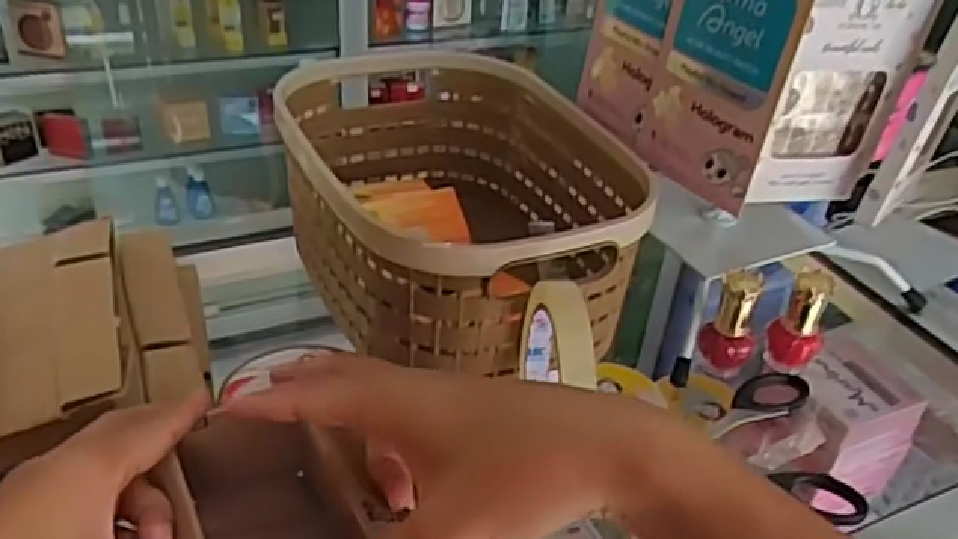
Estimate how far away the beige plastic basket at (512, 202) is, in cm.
50.4
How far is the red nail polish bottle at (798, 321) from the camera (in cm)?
48.8
